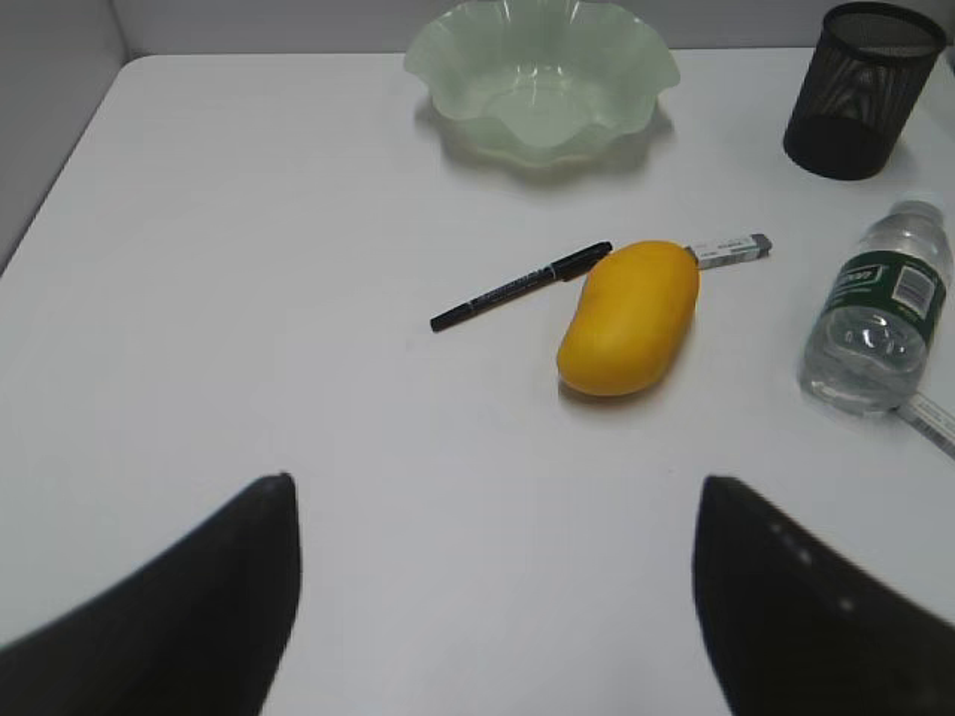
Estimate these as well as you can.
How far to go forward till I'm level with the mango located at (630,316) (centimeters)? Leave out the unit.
27.6
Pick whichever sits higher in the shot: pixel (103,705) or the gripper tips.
the gripper tips
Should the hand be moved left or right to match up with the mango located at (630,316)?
right
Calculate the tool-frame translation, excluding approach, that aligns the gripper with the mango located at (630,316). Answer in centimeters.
7.9 right, 6.4 down
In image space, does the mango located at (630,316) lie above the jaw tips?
yes
